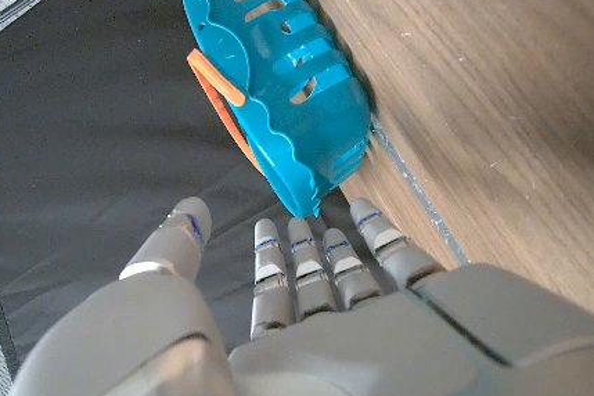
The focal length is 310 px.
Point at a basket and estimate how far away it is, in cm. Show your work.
Location: (284, 101)
Endpoints: (230, 114), (337, 45)
Size in pixels = sqrt((337 - 230)^2 + (114 - 45)^2) = 127 px
True size ≈ 10.4 cm
Distance from the camera = focal length * true size / size in pixels = 310 * 10.4 / 127 = 25.4 cm
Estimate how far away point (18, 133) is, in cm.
75.3
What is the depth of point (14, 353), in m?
0.709
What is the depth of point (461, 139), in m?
0.175
